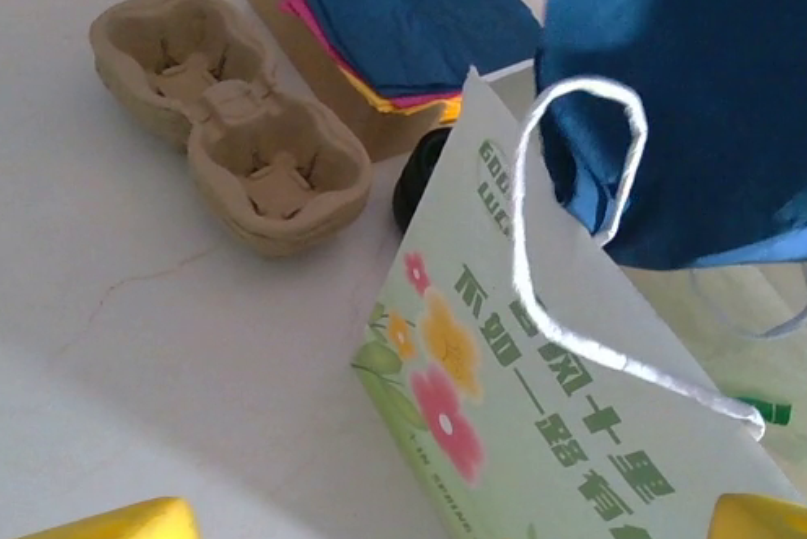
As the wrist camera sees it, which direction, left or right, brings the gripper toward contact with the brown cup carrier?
left

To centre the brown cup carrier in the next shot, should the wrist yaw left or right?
left

